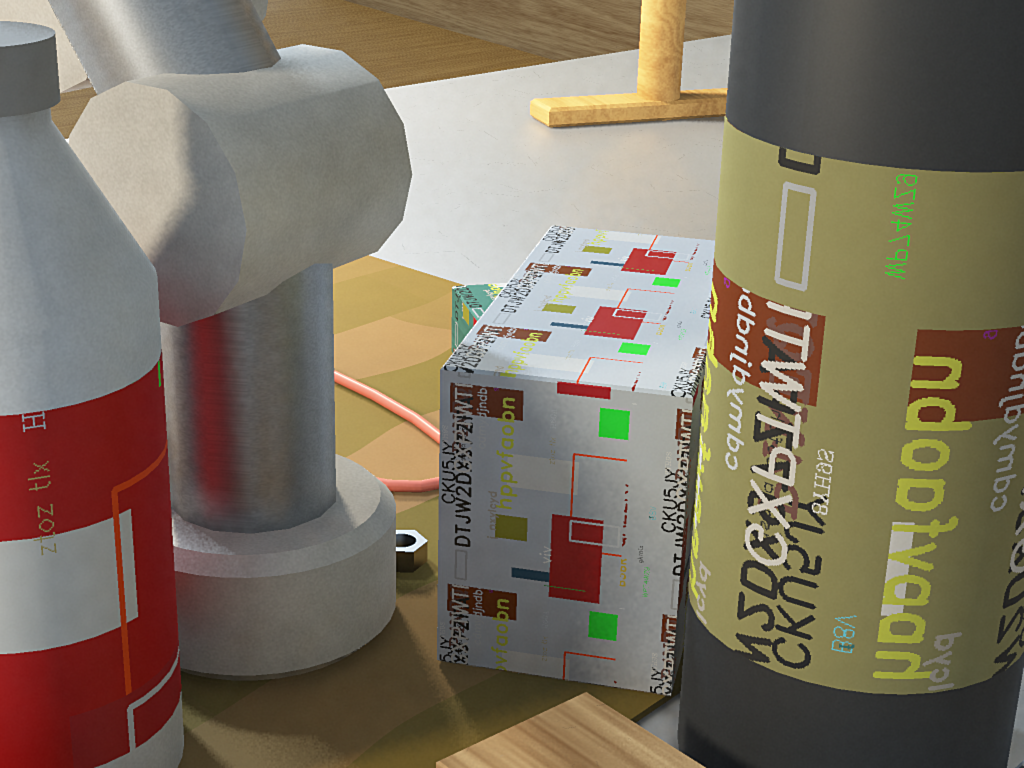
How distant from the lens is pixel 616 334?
1.326 ft

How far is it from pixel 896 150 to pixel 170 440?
0.645 feet

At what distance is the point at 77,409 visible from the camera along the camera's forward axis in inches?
12.27

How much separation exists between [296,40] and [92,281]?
14.554 ft

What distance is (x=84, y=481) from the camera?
1.042 ft

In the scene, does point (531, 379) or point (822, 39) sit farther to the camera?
point (531, 379)

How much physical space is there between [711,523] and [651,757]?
0.051 metres

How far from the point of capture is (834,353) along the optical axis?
310 mm

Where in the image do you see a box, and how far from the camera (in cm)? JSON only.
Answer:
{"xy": [576, 462], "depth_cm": 38.1}

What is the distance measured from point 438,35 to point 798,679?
4.548 meters

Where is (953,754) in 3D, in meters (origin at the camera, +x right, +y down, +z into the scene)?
(0.093, 0.078, 0.343)

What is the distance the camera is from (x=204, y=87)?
0.357 m

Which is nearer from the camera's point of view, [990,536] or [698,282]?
[990,536]

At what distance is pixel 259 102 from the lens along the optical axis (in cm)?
36.1

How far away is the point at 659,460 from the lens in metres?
0.376

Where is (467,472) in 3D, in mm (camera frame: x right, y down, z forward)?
(-11, 21, 389)

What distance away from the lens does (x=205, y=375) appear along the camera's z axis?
383 mm

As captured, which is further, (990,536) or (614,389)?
(614,389)
